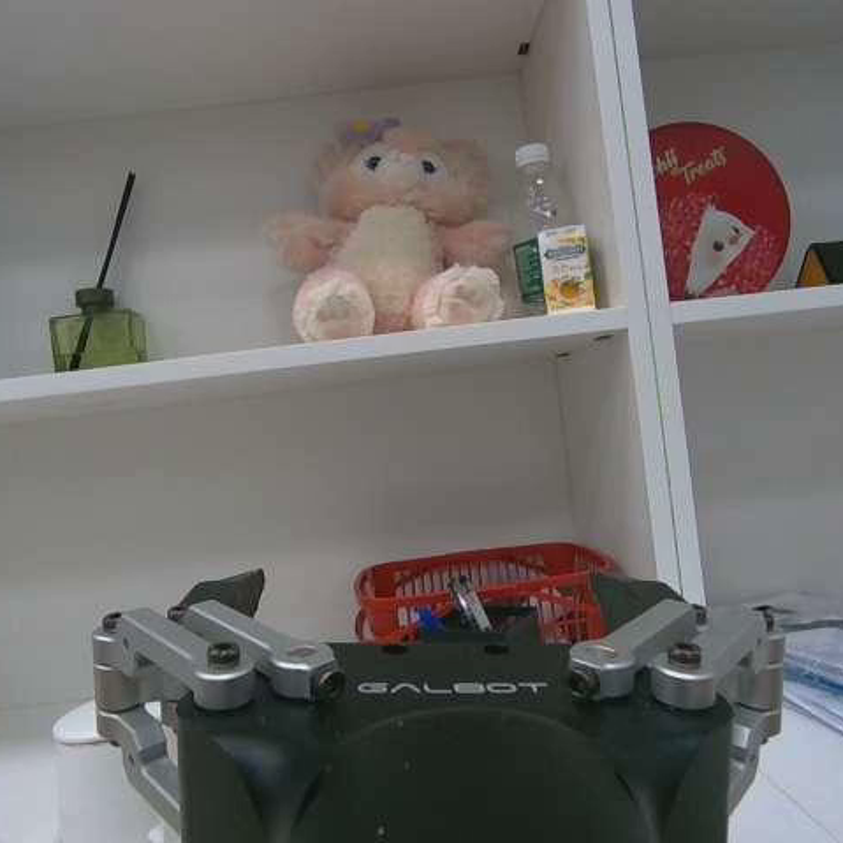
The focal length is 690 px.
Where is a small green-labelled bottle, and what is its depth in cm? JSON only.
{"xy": [115, 337], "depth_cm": 75.1}
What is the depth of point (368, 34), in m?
0.696
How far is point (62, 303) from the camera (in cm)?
79.3
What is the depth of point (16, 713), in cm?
76.0
